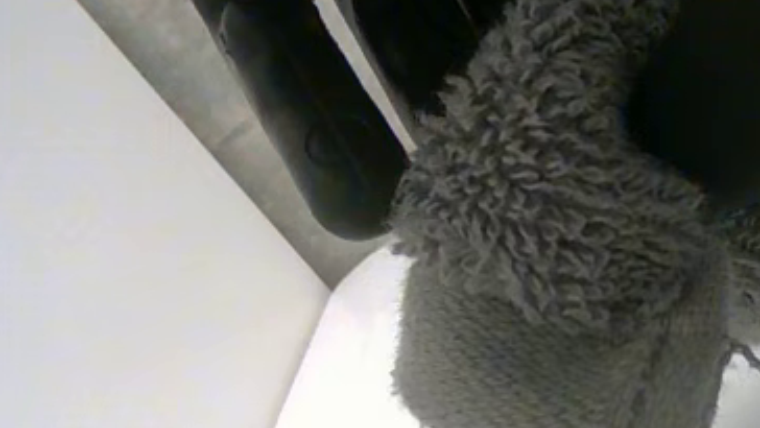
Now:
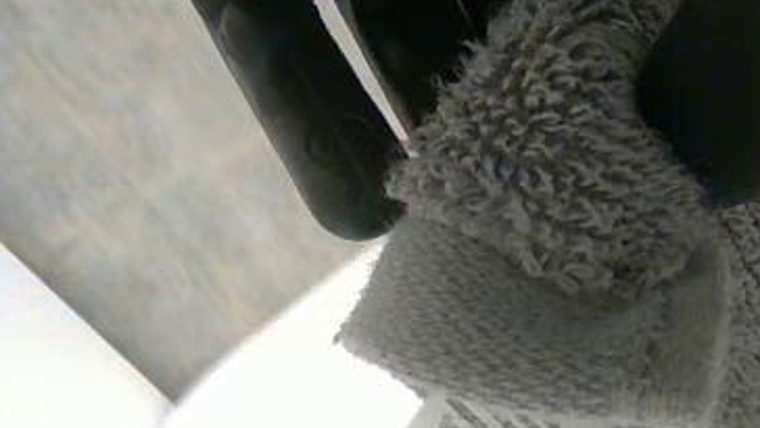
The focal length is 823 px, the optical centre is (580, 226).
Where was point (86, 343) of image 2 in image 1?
[256, 224]
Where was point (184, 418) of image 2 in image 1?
[347, 301]
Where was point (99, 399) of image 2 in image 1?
[269, 277]
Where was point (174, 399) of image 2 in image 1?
[331, 286]
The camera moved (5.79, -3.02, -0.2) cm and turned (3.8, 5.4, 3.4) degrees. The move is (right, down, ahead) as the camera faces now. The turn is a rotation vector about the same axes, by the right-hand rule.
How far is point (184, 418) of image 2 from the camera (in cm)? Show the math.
Match in image 1: (347, 301)
Lens distortion: small
With the camera's turn undone = (347, 301) rotated by (-3.8, -5.4, -3.4) degrees = (265, 376)
Disparity in x = 265 - 184 = 81 px
Pixels from centre = 265 - 580 = -315 px
Depth = (focal length × move right - pixels from centre × move ahead) / disparity = (823 × 5.79 - (-315) × (-0.2)) / 81 = (4765.17 - 63) / 81 = 4702.17 / 81 = 58.1 cm
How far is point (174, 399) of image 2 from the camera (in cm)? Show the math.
Match in image 1: (331, 286)
Lens distortion: small
With the camera's turn undone = (331, 286) rotated by (-3.8, -5.4, -3.4) degrees = (247, 362)
Disparity in x = 247 - 174 = 73 px
Pixels from centre = 247 - 580 = -333 px
Depth = (focal length × move right - pixels from centre × move ahead) / disparity = (823 × 5.79 - (-333) × (-0.2)) / 73 = (4765.17 - 66.6) / 73 = 4698.57 / 73 = 64.4 cm
